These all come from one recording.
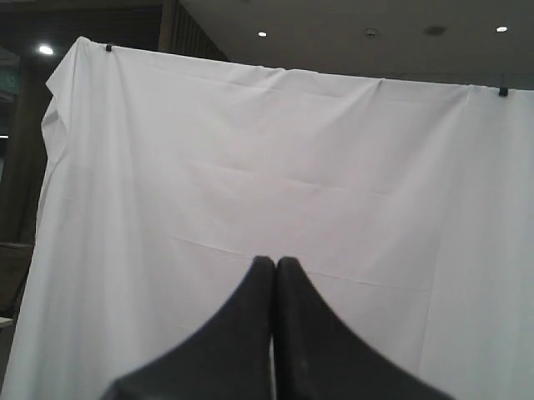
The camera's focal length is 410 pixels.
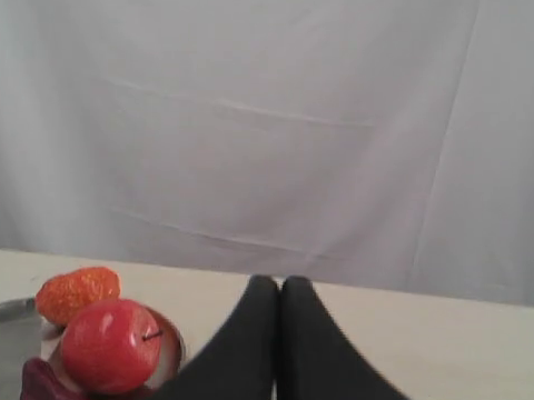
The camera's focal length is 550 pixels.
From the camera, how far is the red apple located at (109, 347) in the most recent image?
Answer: 1.5 feet
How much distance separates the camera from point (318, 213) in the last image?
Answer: 3.6 feet
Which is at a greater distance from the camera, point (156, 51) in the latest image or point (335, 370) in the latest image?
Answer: Point (156, 51) in the latest image
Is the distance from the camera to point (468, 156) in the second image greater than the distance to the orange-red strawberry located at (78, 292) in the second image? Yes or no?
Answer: Yes
